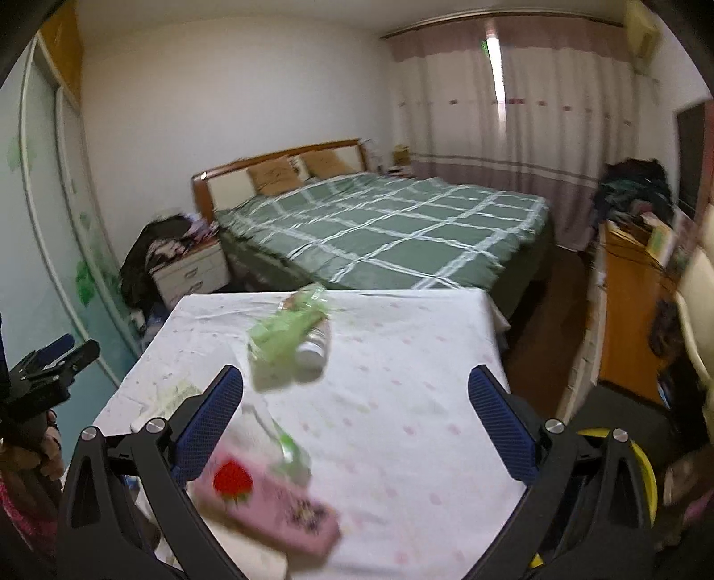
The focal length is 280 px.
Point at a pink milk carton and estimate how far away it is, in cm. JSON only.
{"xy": [234, 486], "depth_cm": 15.1}
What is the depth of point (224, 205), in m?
2.085
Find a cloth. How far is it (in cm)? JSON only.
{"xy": [413, 472], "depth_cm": 22.7}
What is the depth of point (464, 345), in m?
0.361
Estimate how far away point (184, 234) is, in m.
1.711
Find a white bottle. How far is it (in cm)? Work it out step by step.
Location: (311, 355)
Endpoints: (308, 368), (317, 324)
Size in the image = √((317 − 308)² + (368 − 324)²) = 45 px
True size ≈ 6.3 cm
Depth = focal length × true size / size in the image = 280 × 6.3 / 45 = 39.2 cm
